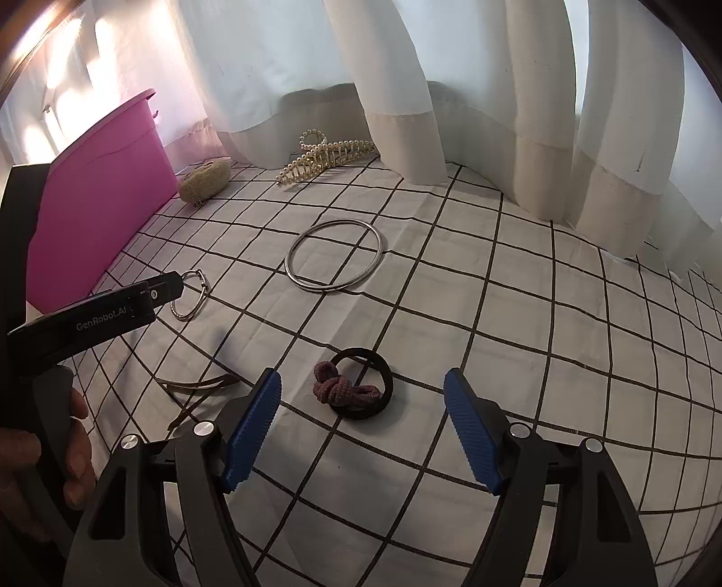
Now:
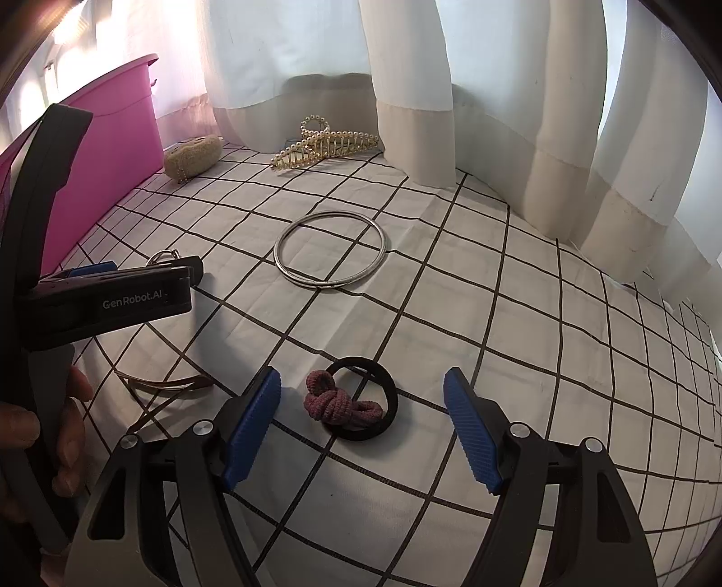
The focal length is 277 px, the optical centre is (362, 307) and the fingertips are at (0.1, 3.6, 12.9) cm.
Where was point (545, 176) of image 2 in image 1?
[528, 161]
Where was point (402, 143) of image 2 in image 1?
[391, 148]
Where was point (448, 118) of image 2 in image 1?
[429, 119]
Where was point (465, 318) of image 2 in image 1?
[456, 306]
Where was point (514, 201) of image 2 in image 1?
[506, 188]
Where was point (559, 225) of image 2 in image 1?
[550, 206]
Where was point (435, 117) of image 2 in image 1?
[416, 120]
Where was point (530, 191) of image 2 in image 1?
[518, 177]
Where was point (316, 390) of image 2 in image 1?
[321, 378]
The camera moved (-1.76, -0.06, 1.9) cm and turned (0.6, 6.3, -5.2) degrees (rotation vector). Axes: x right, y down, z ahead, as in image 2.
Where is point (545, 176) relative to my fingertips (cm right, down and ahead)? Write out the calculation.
In image 1: (528, 161)
Lens distortion: too large to triangulate
Depth by eye ≈ 15.6 cm
Right of the camera ≈ 13.6 cm
Down from the camera ≈ -9.7 cm
Offset = (right, down, depth) - fingertips = (13.6, -9.7, 15.6) - (0.1, 3.6, 12.9) = (13.5, -13.3, 2.7) cm
Between the fingers? no
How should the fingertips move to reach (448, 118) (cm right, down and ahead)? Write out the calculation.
In image 1: (429, 119)
Lens distortion: large, but it has little effect on this depth
Corrected for the turn = (429, 119) rotated by (-0.6, -6.3, 5.2) degrees = (413, 133)
Shift in x = 413 - 448 = -35 px
Pixels from centre = 413 - 362 = 51 px
Depth = (focal length * move right - pixels from centre * move ahead) / shift = (277 * (-1.76) - 51 * 1.9) / (-35) = (-487.52 - 96.9) / (-35) = -584.42 / (-35) = 16.7 cm
Right of the camera ≈ 6.5 cm
Down from the camera ≈ -14.3 cm
Offset = (right, down, depth) - fingertips = (6.5, -14.3, 16.7) - (0.1, 3.6, 12.9) = (6.4, -17.9, 3.8) cm
Between the fingers? no
